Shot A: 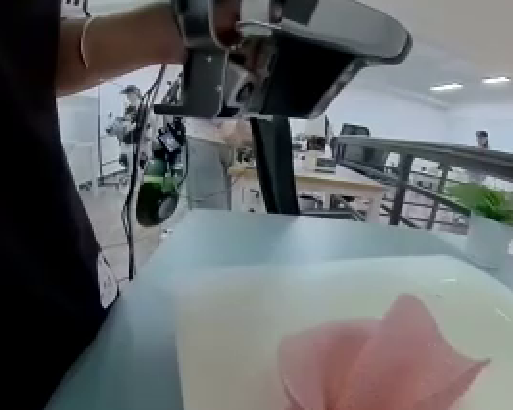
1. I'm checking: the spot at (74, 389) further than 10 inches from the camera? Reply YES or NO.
NO
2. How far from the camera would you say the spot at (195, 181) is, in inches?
It's roughly 55.0 inches from the lens.
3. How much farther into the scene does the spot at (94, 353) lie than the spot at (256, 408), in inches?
It's 2.5 inches farther away.
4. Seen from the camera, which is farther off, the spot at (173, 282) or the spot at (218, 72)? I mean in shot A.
The spot at (173, 282) is further.
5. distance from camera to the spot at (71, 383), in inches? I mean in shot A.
That's 6.9 inches.
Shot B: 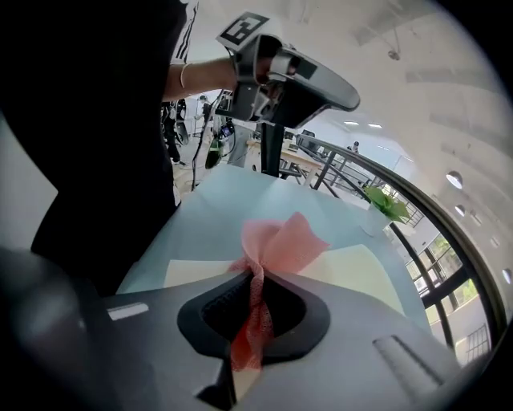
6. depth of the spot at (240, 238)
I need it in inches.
Roughly 8.4 inches from the viewpoint.
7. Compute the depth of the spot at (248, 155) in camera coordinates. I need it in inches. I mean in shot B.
Roughly 44.9 inches from the viewpoint.
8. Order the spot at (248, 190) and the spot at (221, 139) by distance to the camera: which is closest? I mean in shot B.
The spot at (248, 190) is the nearer one.
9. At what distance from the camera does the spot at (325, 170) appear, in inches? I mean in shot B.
I'd estimate 49.0 inches.
